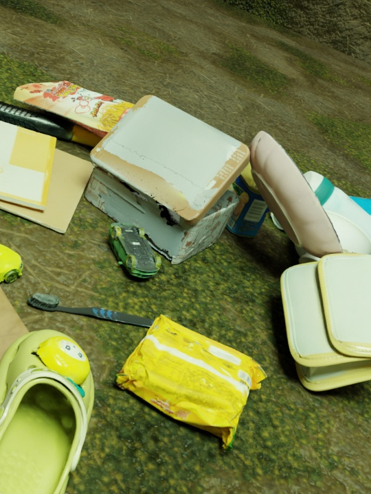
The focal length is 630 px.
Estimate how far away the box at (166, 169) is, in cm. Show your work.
Opposite edges: (100, 140), (223, 230)
True size ≈ 20.4 cm
Size in the image = √((223 − 100)² + (230 − 140)²) = 152 px
Depth = focal length × true size / size in the image = 630 × 20.4 / 152 = 84.6 cm
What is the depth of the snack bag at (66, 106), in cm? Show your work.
Opposite edges: (17, 87), (118, 121)
True size ≈ 16.6 cm
Size in the image = √((118 − 17)² + (121 − 87)²) = 107 px
Depth = focal length × true size / size in the image = 630 × 16.6 / 107 = 97.7 cm
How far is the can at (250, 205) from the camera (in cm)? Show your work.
Opposite edges: (250, 165), (239, 235)
True size ≈ 10.9 cm
Size in the image = √((250 − 239)² + (235 − 165)²) = 71 px
Depth = focal length × true size / size in the image = 630 × 10.9 / 71 = 96.7 cm
